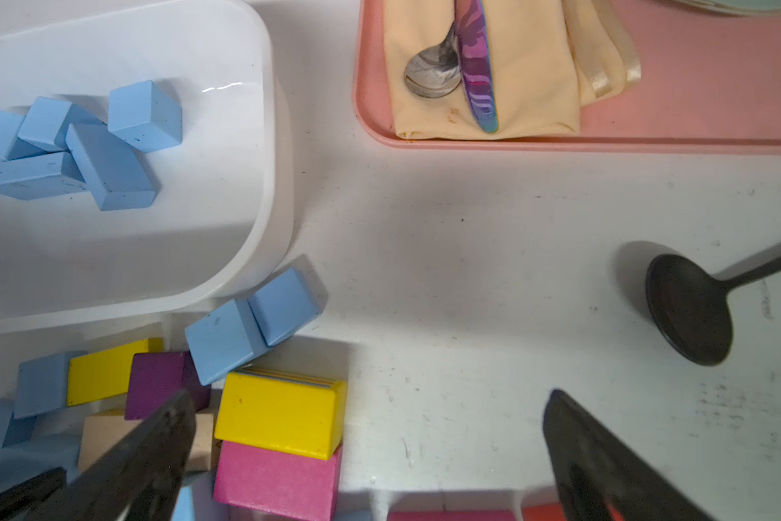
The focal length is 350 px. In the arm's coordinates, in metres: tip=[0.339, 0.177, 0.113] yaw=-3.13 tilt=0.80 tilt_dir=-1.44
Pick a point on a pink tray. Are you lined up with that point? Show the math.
Pink tray: pixel (752, 85)
Spot straight below the gripper: (392, 373)
Offset right in the picture ≈ 0.215 m
Offset up in the picture ≈ 0.152 m
Picture right, in the arm's axes = (cos(yaw), sin(yaw)) = (cos(-3.13), sin(-3.13)) = (-1.000, -0.012)
Picture up, in the arm's axes = (-sin(yaw), cos(yaw)) = (0.012, -1.000)
Move = offset right · picture right + offset up · picture up = 0.215 · (-1.000, -0.012) + 0.152 · (0.012, -1.000) = (-0.213, -0.155) m
Goal = tip + move = (0.339, 0.177) + (-0.213, -0.155) = (0.126, 0.022) m
Distance to move = √((-0.213)² + (-0.155)²) = 0.263 m
Lined up (within 0.02 m)? 0.263 ≥ 0.02, so no
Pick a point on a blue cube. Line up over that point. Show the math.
Blue cube: pixel (224, 339)
Spot straight below the gripper: (392, 373)
Offset right in the picture ≈ -0.084 m
Offset up in the picture ≈ 0.016 m
Picture right, in the arm's axes = (cos(yaw), sin(yaw)) = (cos(-3.13), sin(-3.13)) = (-1.000, -0.012)
Picture up, in the arm's axes = (-sin(yaw), cos(yaw)) = (0.012, -1.000)
Move = offset right · picture right + offset up · picture up = -0.084 · (-1.000, -0.012) + 0.016 · (0.012, -1.000) = (0.084, -0.015) m
Goal = tip + move = (0.339, 0.177) + (0.084, -0.015) = (0.423, 0.162) m
Distance to move = √(0.084² + (-0.015)²) = 0.085 m
Lined up to begin with (within 0.02 m)? 0.085 ≥ 0.02, so no
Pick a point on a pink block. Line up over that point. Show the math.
Pink block: pixel (273, 482)
Spot straight below the gripper: (392, 373)
Offset right in the picture ≈ -0.058 m
Offset up in the picture ≈ -0.045 m
Picture right, in the arm's axes = (cos(yaw), sin(yaw)) = (cos(-3.13), sin(-3.13)) = (-1.000, -0.012)
Picture up, in the arm's axes = (-sin(yaw), cos(yaw)) = (0.012, -1.000)
Move = offset right · picture right + offset up · picture up = -0.058 · (-1.000, -0.012) + (-0.045) · (0.012, -1.000) = (0.057, 0.046) m
Goal = tip + move = (0.339, 0.177) + (0.057, 0.046) = (0.396, 0.223) m
Distance to move = √(0.057² + 0.046²) = 0.073 m
Lined up to begin with (within 0.02 m)? 0.073 ≥ 0.02, so no
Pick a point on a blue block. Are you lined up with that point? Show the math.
Blue block: pixel (145, 113)
Spot straight below the gripper: (392, 373)
Offset right in the picture ≈ -0.152 m
Offset up in the picture ≈ 0.140 m
Picture right, in the arm's axes = (cos(yaw), sin(yaw)) = (cos(-3.13), sin(-3.13)) = (-1.000, -0.012)
Picture up, in the arm's axes = (-sin(yaw), cos(yaw)) = (0.012, -1.000)
Move = offset right · picture right + offset up · picture up = -0.152 · (-1.000, -0.012) + 0.140 · (0.012, -1.000) = (0.154, -0.138) m
Goal = tip + move = (0.339, 0.177) + (0.154, -0.138) = (0.493, 0.039) m
Distance to move = √(0.154² + (-0.138)²) = 0.207 m
Lined up (within 0.02 m)? 0.207 ≥ 0.02, so no
